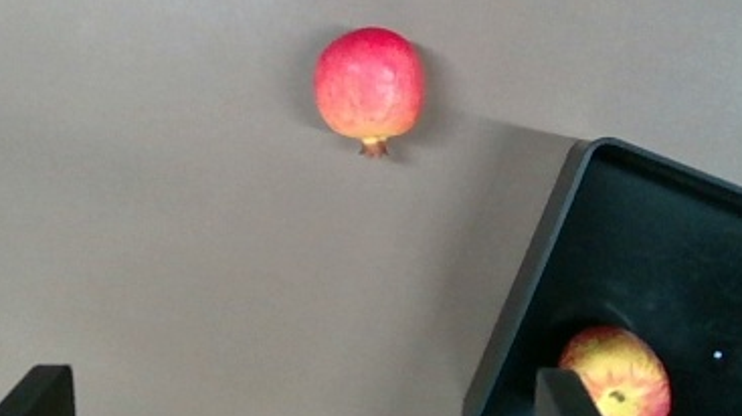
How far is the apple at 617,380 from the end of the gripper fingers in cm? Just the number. 39.4
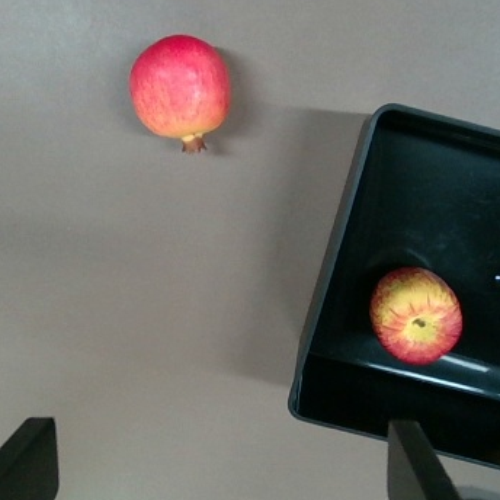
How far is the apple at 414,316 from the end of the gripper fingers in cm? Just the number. 30.2
